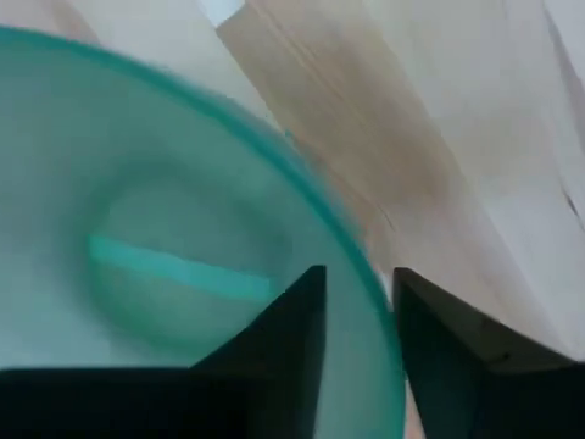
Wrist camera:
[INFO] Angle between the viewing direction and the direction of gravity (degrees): 24°
